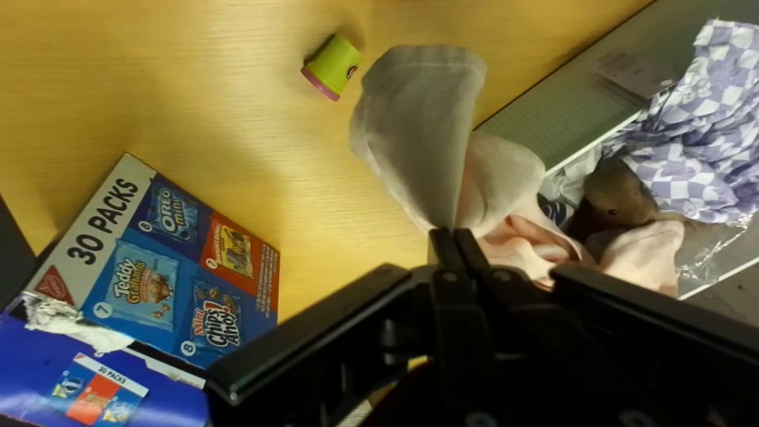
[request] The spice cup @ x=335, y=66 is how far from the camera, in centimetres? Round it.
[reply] It's about 45 centimetres away.
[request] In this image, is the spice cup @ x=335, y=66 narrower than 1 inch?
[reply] no
